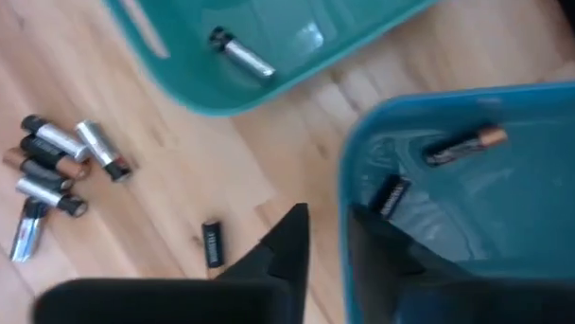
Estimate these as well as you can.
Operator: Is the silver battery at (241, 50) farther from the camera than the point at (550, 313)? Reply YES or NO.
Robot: YES
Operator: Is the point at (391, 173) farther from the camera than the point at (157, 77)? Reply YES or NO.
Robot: YES
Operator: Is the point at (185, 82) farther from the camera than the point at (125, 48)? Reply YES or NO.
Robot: NO
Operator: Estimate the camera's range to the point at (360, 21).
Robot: 8.1 inches
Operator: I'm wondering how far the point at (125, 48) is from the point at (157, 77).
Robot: 4.5 inches
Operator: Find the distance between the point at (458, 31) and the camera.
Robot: 7.9 inches
